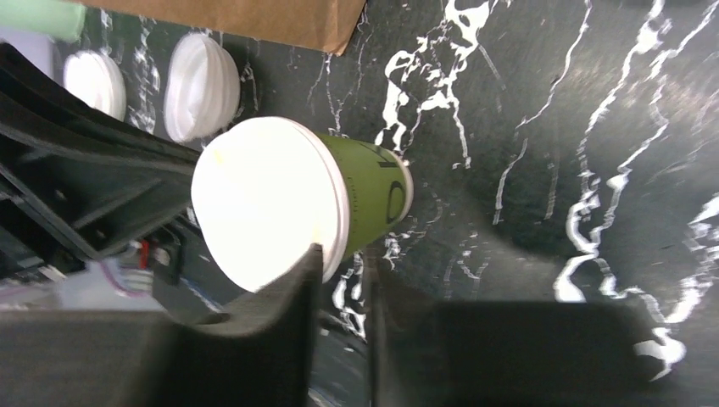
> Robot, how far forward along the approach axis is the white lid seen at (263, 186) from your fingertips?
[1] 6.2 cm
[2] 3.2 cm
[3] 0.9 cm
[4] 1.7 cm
2
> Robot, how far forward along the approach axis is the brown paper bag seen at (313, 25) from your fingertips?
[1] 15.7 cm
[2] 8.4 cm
1
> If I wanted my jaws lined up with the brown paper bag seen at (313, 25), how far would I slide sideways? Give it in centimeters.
Left by 2.0 cm.
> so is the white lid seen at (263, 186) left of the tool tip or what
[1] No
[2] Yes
2
